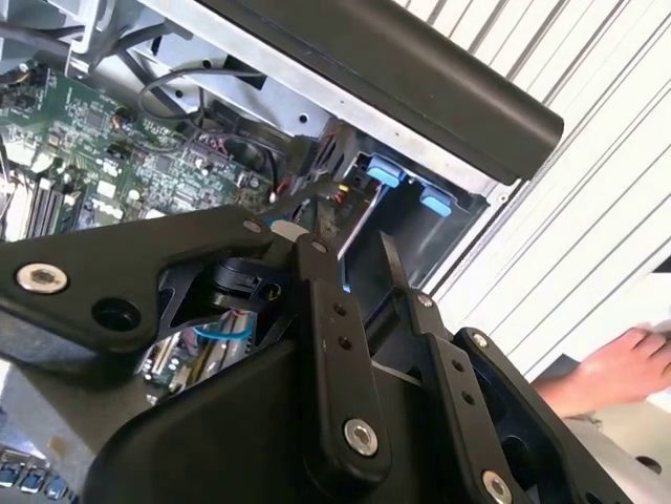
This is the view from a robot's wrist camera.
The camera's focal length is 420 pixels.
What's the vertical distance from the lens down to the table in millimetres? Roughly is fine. 338 millimeters
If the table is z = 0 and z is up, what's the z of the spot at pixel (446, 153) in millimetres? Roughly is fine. 158 millimeters
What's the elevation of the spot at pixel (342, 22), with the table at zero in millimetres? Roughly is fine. 154 millimeters
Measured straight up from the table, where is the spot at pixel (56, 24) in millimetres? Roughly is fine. 49 millimeters
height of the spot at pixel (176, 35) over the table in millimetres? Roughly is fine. 81 millimeters
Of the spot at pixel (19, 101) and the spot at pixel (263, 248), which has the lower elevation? the spot at pixel (19, 101)
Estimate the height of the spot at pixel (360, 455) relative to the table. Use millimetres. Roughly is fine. 300 millimeters
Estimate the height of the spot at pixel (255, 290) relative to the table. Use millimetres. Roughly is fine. 248 millimeters
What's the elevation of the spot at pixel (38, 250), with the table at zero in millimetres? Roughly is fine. 276 millimeters
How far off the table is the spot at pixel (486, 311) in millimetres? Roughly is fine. 0 millimeters
